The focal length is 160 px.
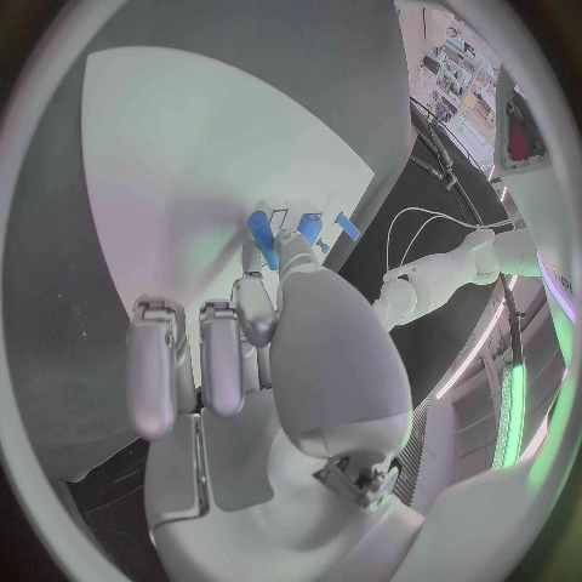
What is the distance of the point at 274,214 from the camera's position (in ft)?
0.422

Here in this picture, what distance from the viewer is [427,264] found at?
303 mm

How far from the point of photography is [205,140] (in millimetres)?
65

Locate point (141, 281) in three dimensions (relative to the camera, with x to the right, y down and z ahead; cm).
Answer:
(-9.4, -0.4, 8.2)

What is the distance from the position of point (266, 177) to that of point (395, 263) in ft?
2.475

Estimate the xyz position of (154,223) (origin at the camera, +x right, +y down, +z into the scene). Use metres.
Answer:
(-0.073, -0.030, 0.071)

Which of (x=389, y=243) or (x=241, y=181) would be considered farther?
(x=389, y=243)

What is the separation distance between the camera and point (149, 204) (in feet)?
0.205

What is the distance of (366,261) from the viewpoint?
29.26 inches

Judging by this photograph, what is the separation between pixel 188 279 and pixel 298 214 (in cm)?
11.0

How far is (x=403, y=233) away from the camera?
0.594 m

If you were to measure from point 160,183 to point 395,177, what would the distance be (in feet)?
2.234

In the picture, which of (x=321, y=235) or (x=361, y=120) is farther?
(x=321, y=235)

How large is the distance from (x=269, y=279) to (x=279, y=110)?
0.558 feet

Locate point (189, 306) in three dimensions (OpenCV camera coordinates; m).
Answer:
(-0.088, 0.012, 0.136)

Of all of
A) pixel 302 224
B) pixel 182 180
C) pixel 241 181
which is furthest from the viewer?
pixel 302 224

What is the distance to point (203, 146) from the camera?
0.219ft

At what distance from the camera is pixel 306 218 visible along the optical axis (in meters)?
0.155

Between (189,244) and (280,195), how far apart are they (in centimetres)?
8.4

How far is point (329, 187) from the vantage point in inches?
7.37

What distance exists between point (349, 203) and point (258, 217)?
0.750 feet

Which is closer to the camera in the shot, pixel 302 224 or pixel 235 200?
pixel 235 200

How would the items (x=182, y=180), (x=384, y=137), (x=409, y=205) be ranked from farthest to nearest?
(x=409, y=205)
(x=384, y=137)
(x=182, y=180)
